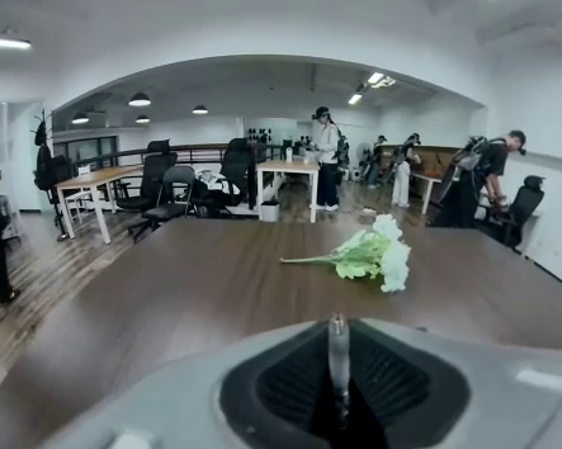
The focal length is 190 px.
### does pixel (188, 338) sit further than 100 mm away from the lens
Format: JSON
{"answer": true}

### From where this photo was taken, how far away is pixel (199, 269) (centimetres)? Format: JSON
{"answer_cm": 40.7}

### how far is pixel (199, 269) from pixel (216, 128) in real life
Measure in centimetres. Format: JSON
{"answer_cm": 554.9}

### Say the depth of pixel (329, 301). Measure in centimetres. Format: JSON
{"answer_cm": 31.0}

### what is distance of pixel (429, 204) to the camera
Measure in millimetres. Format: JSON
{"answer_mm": 3189}

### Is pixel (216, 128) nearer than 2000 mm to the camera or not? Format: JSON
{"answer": false}

